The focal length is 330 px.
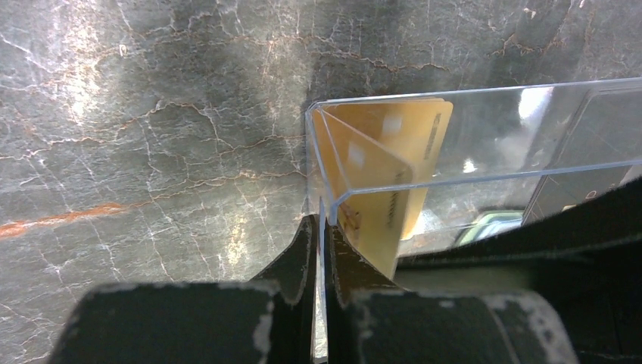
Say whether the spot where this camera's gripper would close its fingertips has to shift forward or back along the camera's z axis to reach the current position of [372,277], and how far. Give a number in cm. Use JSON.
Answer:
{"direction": "back", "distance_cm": 6.7}

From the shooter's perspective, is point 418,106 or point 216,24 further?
point 418,106

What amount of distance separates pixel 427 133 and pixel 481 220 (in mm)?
109

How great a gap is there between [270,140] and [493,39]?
0.382 ft

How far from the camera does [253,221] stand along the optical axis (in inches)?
6.50

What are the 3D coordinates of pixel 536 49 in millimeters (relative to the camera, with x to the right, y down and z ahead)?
(110, -70, 170)

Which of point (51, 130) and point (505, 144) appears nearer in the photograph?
point (51, 130)

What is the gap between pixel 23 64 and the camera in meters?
0.096

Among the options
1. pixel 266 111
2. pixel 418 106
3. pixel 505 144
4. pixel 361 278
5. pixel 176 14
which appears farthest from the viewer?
pixel 505 144

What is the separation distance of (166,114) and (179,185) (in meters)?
0.032

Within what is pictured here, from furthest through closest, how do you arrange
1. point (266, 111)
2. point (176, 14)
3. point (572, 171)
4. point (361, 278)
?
point (572, 171) > point (266, 111) > point (176, 14) > point (361, 278)

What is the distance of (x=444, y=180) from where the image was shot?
0.200 m

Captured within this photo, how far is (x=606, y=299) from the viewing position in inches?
4.37

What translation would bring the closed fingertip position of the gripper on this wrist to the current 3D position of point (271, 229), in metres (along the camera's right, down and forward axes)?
(-0.027, 0.006, 0.024)

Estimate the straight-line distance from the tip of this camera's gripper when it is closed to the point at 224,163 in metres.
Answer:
0.050

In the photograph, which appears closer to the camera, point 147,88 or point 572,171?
point 147,88

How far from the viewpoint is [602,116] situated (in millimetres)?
212

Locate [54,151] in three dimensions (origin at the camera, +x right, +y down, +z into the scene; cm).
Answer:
(-9.4, -1.1, 11.2)

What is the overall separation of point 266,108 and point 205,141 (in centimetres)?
2.8

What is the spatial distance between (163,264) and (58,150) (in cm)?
7.1

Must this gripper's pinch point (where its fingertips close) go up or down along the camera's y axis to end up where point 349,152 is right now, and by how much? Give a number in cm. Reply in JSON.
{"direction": "up", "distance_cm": 3.3}

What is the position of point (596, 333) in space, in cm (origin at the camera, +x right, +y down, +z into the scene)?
(9.1, 5.0, 10.9)

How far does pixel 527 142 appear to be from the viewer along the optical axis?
20.2 centimetres

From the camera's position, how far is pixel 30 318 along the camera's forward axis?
0.487 ft

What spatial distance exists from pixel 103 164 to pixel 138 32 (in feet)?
0.166

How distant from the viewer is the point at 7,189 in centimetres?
11.4

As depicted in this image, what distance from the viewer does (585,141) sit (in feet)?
0.714
